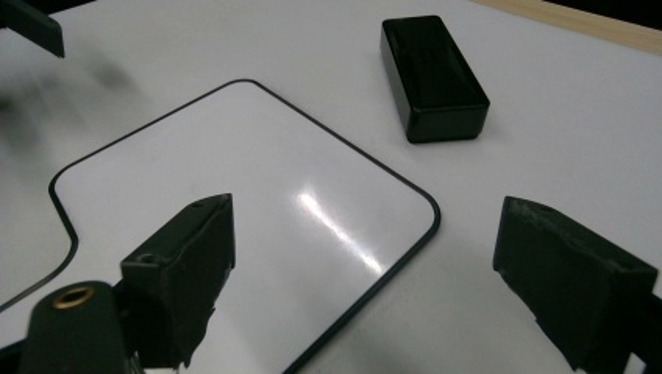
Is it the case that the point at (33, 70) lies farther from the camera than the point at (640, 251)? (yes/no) Yes.
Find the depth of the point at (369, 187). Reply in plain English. The distance between the lens and the point at (369, 187) is 0.199 m.
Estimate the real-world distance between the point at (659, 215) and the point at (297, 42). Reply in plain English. Straight-line distance, the point at (659, 215) to the point at (297, 42): 0.295 m.
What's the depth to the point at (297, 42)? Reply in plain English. From the lens, the point at (297, 42) is about 0.324 m away.
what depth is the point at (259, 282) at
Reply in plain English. The range from the camera to the point at (259, 282) is 0.167 m.
